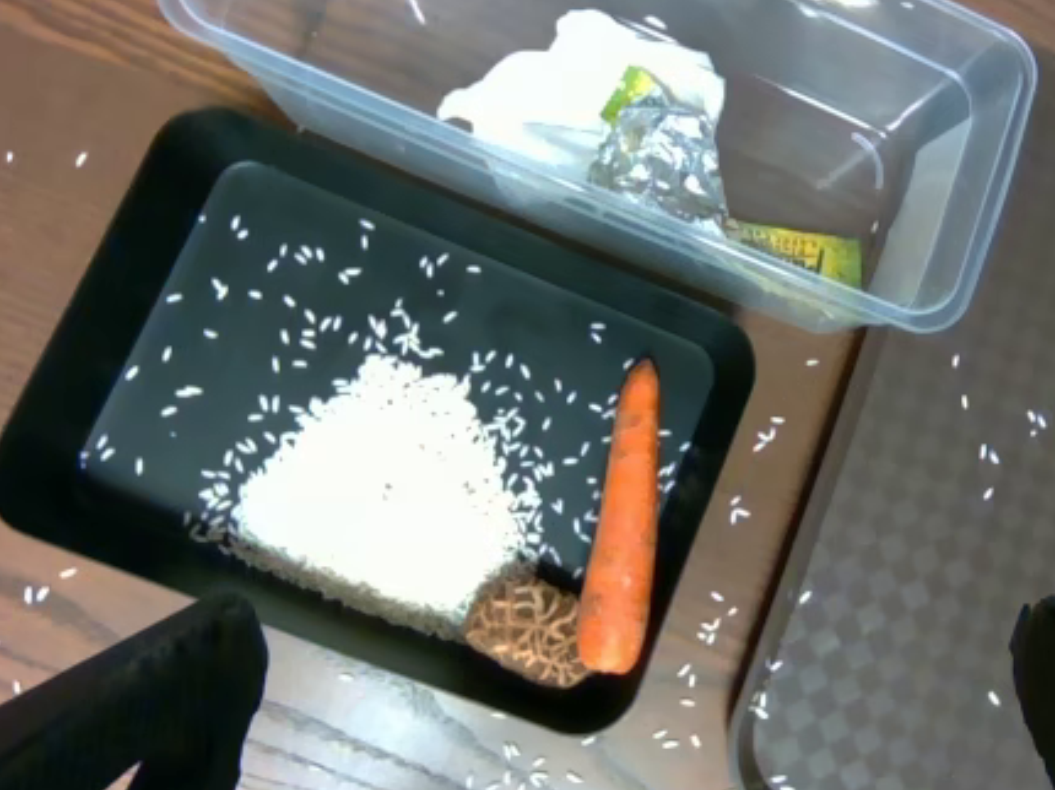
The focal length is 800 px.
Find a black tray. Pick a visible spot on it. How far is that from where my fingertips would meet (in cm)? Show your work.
Where the fingertips would meet: at (637, 639), depth: about 9.5 cm
Black tray: at (229, 170), depth: about 36.3 cm
Ahead = object depth - fingertip depth = 36.3 - 9.5 = 26.8 cm
Right of the fingertips: about -19.0 cm
Down from the fingertips: about -11.9 cm
Total distance = sqrt(ahead^2 + right^2 + down^2) = sqrt(26.8^2 + (-19.0)^2 + (-11.9)^2) = 34.9 cm
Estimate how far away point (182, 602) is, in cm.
34.5
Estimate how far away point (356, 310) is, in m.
0.365
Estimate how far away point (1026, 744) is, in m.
0.383
